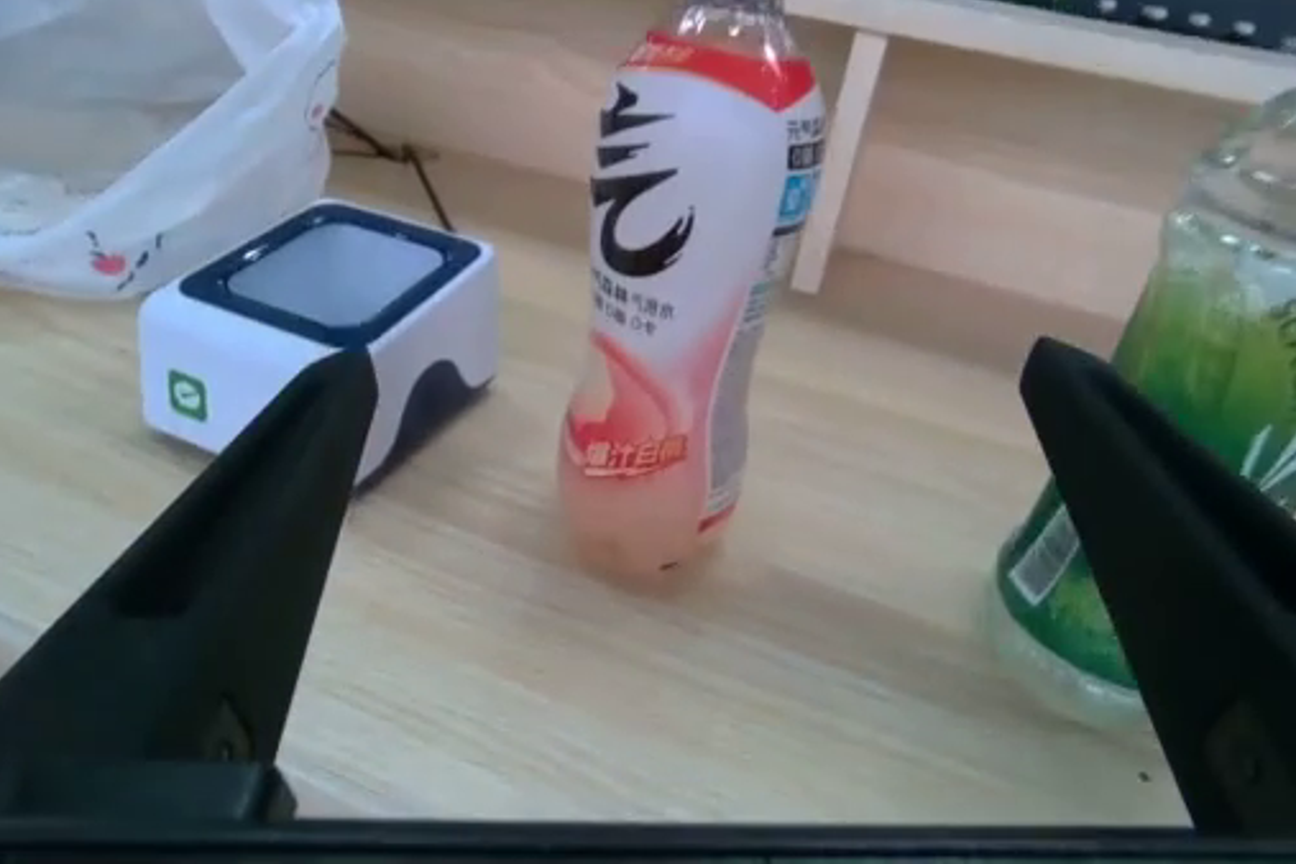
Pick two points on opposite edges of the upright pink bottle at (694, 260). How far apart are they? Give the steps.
Actual span ~ 5.6 cm
Opposite edges: (592, 247), (782, 272)
Apparent span = sqrt((782 - 592)**2 + (272 - 247)**2) = 192 px
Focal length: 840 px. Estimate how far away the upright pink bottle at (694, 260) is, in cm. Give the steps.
Depth = focal length * actual span / apparent span = 840 * 5.6 / 192 = 24.5 cm
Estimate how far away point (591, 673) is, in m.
0.268
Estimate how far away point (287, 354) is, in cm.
29.3
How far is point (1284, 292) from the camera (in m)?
0.214
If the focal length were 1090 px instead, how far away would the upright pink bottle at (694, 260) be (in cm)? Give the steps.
Depth = focal length * actual span / apparent span = 1090 * 5.6 / 192 = 31.8 cm
